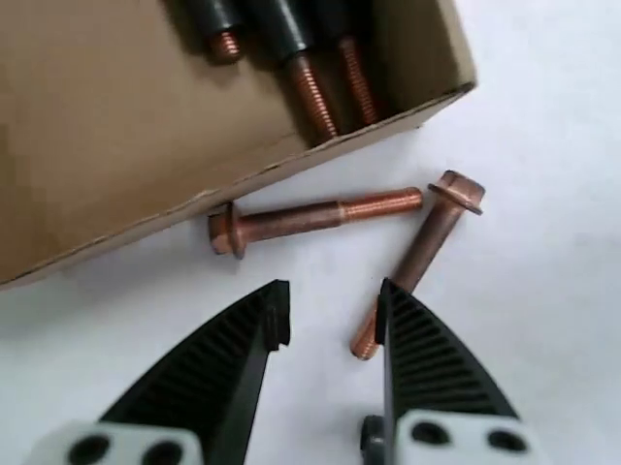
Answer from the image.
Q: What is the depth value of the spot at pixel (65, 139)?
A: The distance from the camera to the spot at pixel (65, 139) is 17.4 cm.
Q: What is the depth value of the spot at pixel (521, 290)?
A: The distance from the camera to the spot at pixel (521, 290) is 17.0 cm.
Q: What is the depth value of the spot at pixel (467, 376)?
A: The distance from the camera to the spot at pixel (467, 376) is 9.0 cm.
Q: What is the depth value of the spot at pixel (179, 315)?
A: The distance from the camera to the spot at pixel (179, 315) is 17.7 cm.
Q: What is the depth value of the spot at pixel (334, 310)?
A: The distance from the camera to the spot at pixel (334, 310) is 17.4 cm.
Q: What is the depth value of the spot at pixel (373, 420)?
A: The distance from the camera to the spot at pixel (373, 420) is 16.9 cm.
